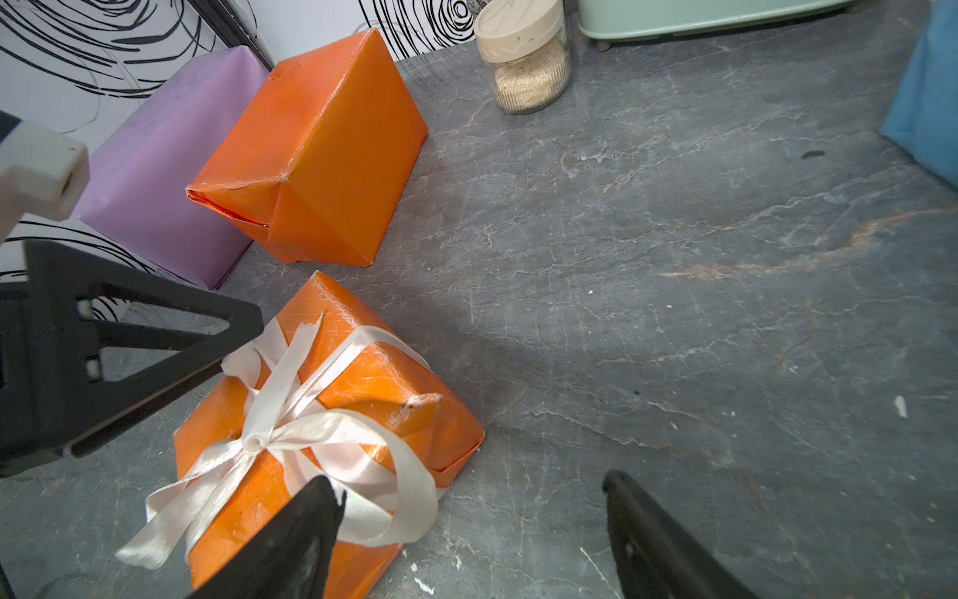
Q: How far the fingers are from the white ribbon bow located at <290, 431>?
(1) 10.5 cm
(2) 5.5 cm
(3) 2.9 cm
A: (1) 10.5 cm
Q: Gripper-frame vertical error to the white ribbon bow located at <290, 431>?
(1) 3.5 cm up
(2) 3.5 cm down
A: (2) 3.5 cm down
